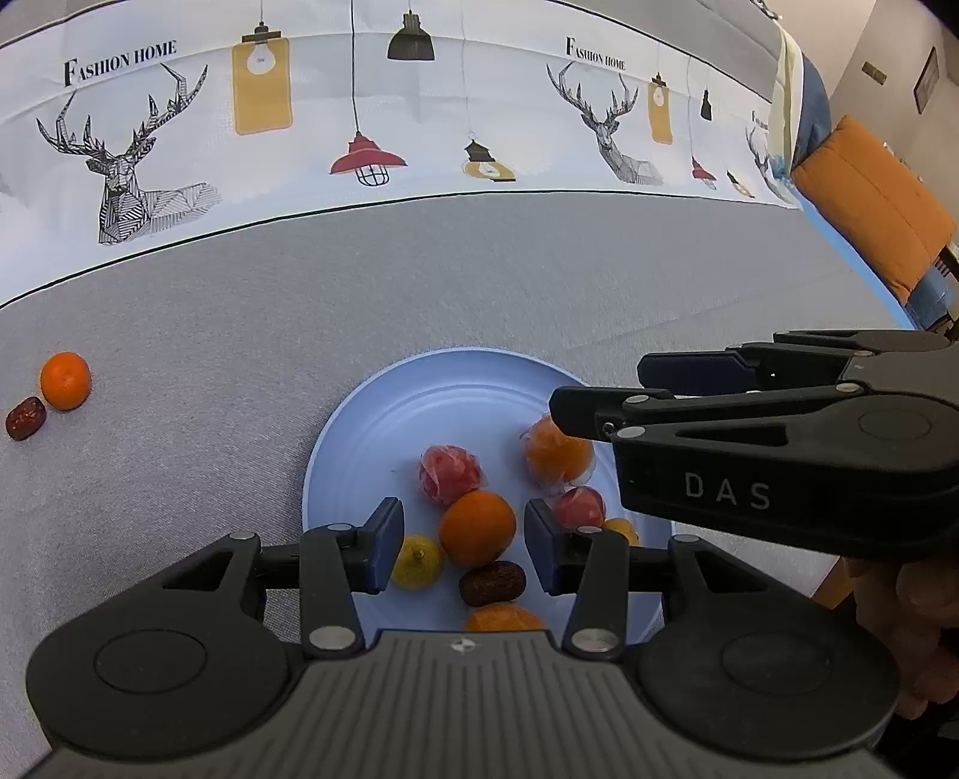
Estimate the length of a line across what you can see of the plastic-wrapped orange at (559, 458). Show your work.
Physical size ≈ 4.2 cm
Opposite edges: (524, 435), (586, 475)
Size in pixels = sqrt((586 - 524)^2 + (475 - 435)^2) = 74 px
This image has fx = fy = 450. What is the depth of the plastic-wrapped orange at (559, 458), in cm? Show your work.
Distance from the camera = focal length * physical size / size in pixels = 450 * 4.2 / 74 = 25.5 cm
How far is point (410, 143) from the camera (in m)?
0.428
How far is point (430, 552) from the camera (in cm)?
20.0
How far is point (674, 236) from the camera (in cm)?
49.2
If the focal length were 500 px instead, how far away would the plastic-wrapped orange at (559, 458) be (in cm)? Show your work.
Distance from the camera = focal length * physical size / size in pixels = 500 * 4.2 / 74 = 28.4 cm
